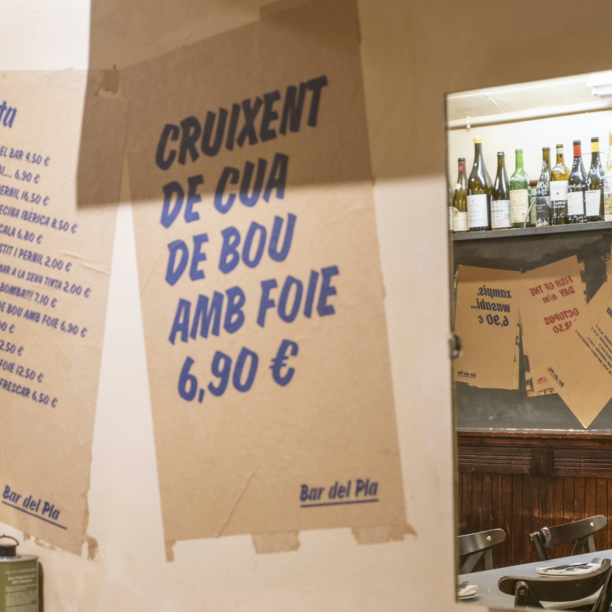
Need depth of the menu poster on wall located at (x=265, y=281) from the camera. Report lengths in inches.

57 inches.

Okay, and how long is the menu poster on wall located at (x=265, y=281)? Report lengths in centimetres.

That's around 55 centimetres.

